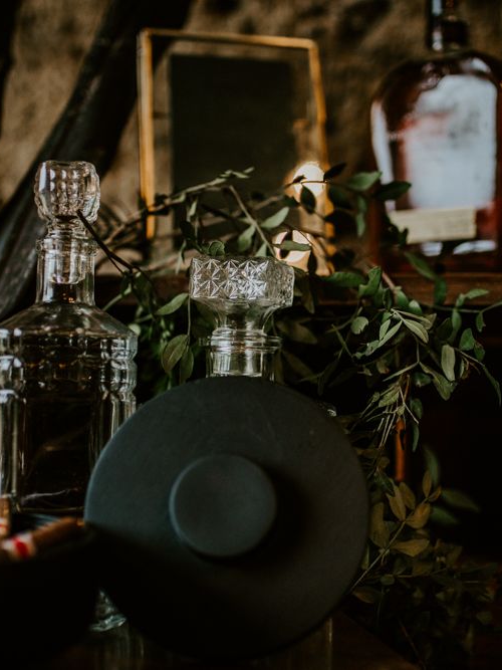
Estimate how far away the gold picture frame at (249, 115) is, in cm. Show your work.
Opposite edges: (138, 122), (325, 122)
Real span ≈ 23.7 cm
Span in the image = 325 − 138 = 187 px
Focal length ≈ 800 px
Distance from the camera = focal length × real span / span in the image = 800 × 23.7 / 187 = 101.4 cm
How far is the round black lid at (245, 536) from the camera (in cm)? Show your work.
Opposite edges: (84, 517), (369, 517)
Real span ≈ 19.9 cm
Span in the image = 369 − 84 = 285 px
Distance from the camera = focal length × real span / span in the image = 800 × 19.9 / 285 = 55.9 cm
